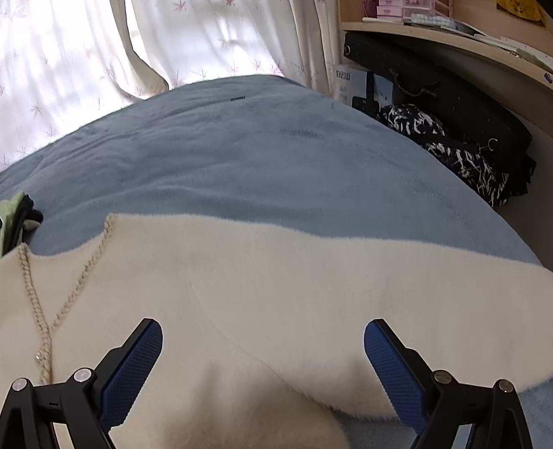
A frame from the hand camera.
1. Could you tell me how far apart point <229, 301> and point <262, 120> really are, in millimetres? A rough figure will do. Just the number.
433
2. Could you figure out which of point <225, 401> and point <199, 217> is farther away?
point <199, 217>
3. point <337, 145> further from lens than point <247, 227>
Yep
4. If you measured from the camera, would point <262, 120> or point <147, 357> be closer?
point <147, 357>
